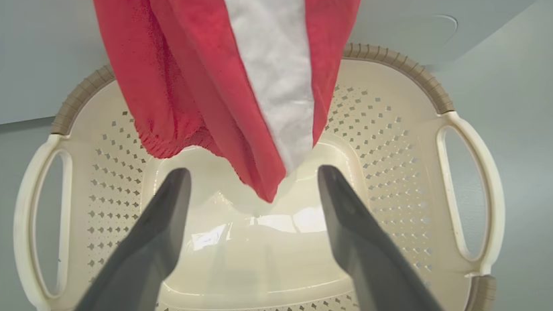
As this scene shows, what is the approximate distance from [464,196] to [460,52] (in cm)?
17.4

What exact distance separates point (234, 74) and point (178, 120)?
0.179 ft

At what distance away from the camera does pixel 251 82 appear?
129mm

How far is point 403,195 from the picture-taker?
28.8 centimetres

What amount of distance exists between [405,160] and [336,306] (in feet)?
0.450

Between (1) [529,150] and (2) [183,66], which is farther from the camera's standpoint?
(1) [529,150]

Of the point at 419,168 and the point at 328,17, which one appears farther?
the point at 419,168

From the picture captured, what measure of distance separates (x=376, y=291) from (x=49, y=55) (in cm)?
25.0

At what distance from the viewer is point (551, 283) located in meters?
0.384

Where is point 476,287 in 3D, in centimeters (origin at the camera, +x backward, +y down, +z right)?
(-21.6, 8.3, 12.6)

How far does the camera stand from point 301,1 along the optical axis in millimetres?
122

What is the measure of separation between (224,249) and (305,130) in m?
0.210

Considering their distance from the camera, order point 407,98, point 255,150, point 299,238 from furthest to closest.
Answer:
point 299,238
point 407,98
point 255,150

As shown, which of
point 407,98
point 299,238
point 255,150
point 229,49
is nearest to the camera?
point 229,49

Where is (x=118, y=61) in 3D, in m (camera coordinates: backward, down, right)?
(-0.133, -0.040, -0.068)

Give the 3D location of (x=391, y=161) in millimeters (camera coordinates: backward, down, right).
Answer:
(-300, 6, 102)

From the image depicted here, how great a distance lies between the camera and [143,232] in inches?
3.09

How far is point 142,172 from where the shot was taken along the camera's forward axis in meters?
0.321

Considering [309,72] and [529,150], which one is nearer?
[309,72]

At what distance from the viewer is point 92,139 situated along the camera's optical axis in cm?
23.4

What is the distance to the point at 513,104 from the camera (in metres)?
0.431

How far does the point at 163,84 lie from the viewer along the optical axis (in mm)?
143

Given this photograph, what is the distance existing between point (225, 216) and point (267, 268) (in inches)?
2.63
